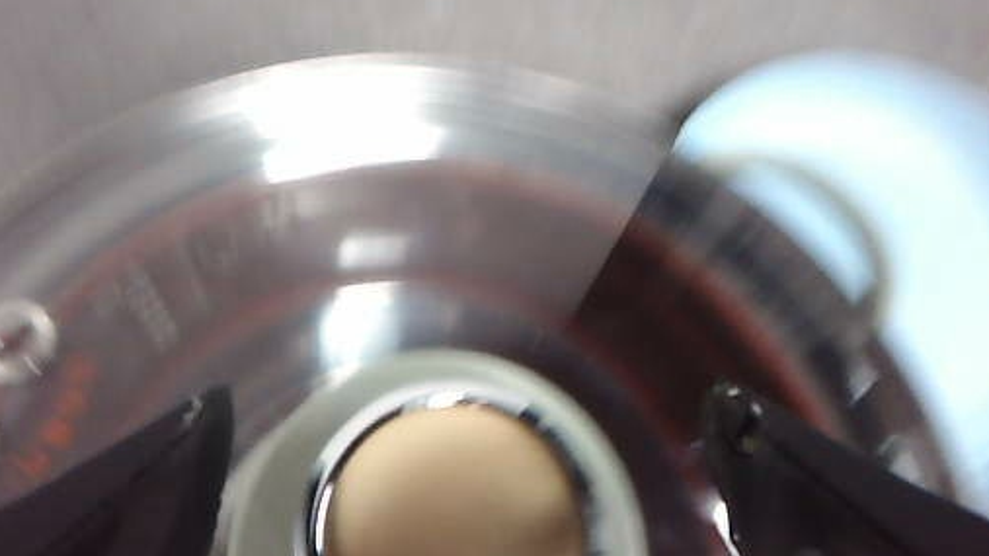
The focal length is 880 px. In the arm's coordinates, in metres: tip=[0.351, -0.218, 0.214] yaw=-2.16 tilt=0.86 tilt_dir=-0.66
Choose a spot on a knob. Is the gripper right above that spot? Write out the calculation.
Knob: at (447, 535)
Where the gripper would land: (467, 424)
Error right in the picture ≈ -0.003 m
Error up in the picture ≈ -0.017 m
Picture right, in the arm's axes = (cos(yaw), sin(yaw)) = (cos(-2.16), sin(-2.16)) = (-0.556, -0.831)
Picture up, in the arm's axes = (-sin(yaw), cos(yaw)) = (0.831, -0.556)
Move = error right × picture right + error up × picture up = -0.003 × (-0.556, -0.831) + (-0.017) × (0.831, -0.556) = (-0.012, 0.012) m
New position = tip + move = (0.351, -0.218) + (-0.012, 0.012) = (0.339, -0.206) m
Length of the move = √((-0.012)² + 0.012²) = 0.017 m
Lined up (within 0.02 m)? 0.017 < 0.02, so yes
